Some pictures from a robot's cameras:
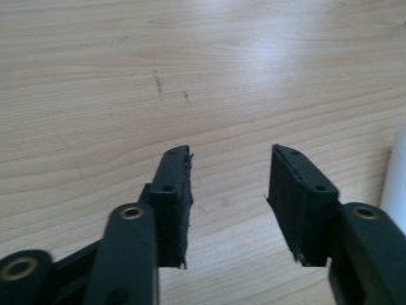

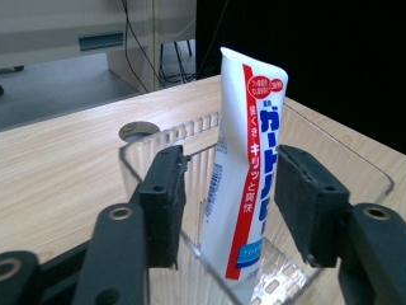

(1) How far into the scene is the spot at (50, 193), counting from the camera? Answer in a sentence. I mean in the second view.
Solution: Looking through the camera, the spot at (50, 193) is about 24.6 cm away.
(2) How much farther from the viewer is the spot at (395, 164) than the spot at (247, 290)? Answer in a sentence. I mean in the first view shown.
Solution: Relative to the spot at (247, 290), the spot at (395, 164) is further back by 3.5 cm.
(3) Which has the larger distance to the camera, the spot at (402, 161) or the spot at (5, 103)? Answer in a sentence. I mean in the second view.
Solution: Ranking the spot at (402, 161) and the spot at (5, 103) by depth, the farther comes out as the spot at (5, 103).
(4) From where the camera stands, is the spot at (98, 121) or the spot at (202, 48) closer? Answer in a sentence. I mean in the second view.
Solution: Between the spot at (98, 121) and the spot at (202, 48), the one more in the foreground is the spot at (98, 121).
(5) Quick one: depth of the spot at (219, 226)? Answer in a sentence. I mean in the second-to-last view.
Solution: The spot at (219, 226) appears at a camera distance of 17.4 cm.
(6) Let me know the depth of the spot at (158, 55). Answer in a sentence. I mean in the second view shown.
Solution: The spot at (158, 55) lies at roughly 147.9 cm from the camera.
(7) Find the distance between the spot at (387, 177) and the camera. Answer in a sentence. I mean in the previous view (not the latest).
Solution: Along the camera's viewing axis, the spot at (387, 177) is 19.1 cm out.
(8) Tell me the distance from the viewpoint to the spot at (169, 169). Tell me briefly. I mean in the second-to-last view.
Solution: The spot at (169, 169) sits 8.5 cm from the camera.
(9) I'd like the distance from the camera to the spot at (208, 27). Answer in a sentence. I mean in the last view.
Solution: Seen from the camera, the spot at (208, 27) lies at a depth of 112.6 cm.
